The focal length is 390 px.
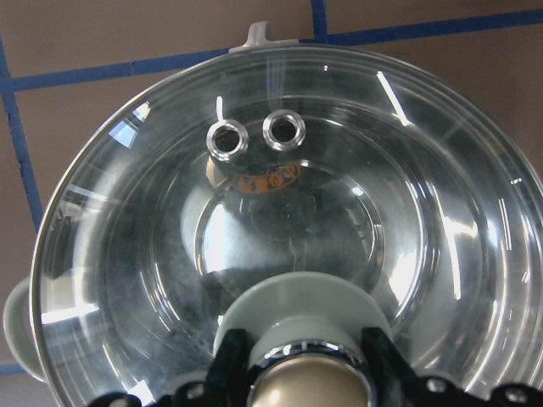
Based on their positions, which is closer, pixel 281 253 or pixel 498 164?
pixel 498 164

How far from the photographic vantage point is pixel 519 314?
0.622ft

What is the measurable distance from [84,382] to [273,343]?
11.1 cm

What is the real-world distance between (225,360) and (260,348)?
0.55 inches

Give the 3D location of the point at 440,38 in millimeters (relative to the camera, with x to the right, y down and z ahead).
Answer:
(121, -119, 287)

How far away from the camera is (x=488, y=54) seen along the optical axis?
0.290 metres

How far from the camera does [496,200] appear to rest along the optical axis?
0.614ft

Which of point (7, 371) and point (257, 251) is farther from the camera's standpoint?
point (7, 371)

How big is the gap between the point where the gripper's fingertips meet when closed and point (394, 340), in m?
0.122

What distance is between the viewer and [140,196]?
8.94 inches

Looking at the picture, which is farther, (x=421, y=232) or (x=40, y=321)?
(x=421, y=232)

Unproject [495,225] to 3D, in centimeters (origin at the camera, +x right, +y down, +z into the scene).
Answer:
(11.0, 1.3, 19.7)

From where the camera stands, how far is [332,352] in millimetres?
128

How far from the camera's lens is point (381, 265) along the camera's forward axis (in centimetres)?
26.9

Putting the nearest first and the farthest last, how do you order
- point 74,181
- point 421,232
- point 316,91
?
point 74,181, point 316,91, point 421,232

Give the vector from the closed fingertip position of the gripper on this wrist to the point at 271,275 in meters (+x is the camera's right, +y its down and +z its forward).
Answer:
(-0.015, -0.009, 0.110)

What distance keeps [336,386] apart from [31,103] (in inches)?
11.75

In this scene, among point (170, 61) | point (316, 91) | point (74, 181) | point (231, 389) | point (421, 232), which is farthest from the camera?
point (170, 61)

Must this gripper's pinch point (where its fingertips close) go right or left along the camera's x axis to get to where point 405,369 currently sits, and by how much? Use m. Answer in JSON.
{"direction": "right", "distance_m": 0.029}

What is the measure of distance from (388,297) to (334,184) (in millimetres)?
86

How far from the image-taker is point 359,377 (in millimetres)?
125

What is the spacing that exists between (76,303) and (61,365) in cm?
2.9

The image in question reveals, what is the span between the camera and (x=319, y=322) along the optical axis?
14.4 cm

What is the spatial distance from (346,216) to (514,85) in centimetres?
16.7

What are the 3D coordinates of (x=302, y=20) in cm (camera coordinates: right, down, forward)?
(1.9, -13.1, 28.5)

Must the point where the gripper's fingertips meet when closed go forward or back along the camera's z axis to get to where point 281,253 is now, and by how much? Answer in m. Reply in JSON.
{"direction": "forward", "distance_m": 0.109}

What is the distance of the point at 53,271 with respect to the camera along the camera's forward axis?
180 mm
